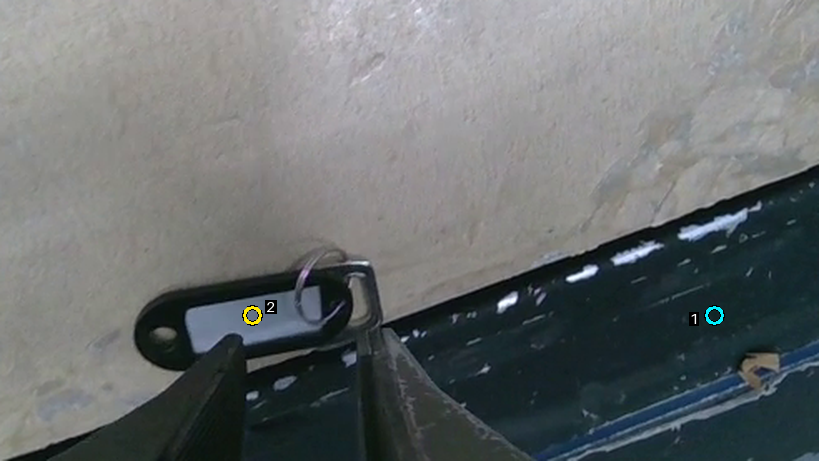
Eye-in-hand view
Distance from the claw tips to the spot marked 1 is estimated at 0.12 metres.
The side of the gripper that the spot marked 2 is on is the left.
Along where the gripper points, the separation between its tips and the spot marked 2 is 0.01 metres.
